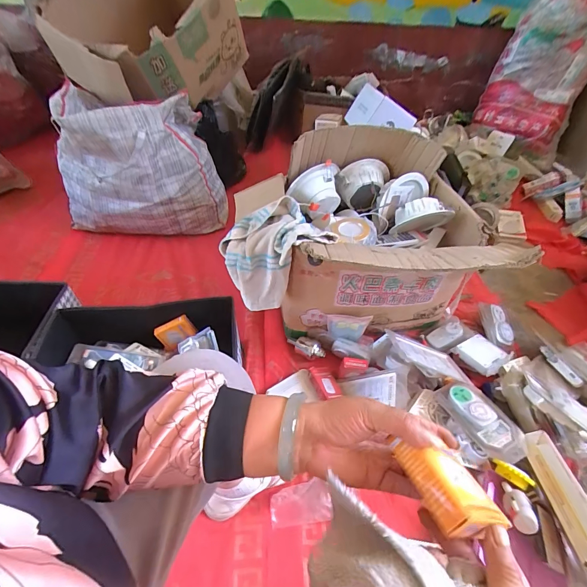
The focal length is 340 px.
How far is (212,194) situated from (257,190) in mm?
381

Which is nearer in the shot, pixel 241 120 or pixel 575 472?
pixel 575 472

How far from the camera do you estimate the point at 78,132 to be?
95.8 centimetres

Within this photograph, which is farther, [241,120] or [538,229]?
[241,120]

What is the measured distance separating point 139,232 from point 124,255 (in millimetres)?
117

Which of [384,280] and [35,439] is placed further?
[384,280]

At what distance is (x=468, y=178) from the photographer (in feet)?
4.476

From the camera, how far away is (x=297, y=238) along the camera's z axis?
2.145 ft

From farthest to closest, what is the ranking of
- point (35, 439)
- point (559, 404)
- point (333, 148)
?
point (333, 148) > point (559, 404) > point (35, 439)

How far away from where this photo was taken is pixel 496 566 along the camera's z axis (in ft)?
0.734

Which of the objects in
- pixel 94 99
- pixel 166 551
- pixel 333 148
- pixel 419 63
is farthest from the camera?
pixel 419 63

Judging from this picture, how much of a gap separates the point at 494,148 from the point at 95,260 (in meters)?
1.705

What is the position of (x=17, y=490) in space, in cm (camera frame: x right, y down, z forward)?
(-16.0, 11.5, 19.6)

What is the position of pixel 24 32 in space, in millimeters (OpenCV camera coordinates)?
(-1432, -1390, 1798)

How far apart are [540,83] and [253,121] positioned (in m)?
1.299

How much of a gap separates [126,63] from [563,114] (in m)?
1.898

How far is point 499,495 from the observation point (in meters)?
0.670

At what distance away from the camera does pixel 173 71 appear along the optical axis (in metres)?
1.233

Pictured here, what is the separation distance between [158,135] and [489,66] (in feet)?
5.760

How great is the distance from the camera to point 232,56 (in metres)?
1.317

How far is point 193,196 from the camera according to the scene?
46.19 inches

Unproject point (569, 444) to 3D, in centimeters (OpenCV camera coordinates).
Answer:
(60.9, 33.3, 74.3)

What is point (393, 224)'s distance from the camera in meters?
0.942
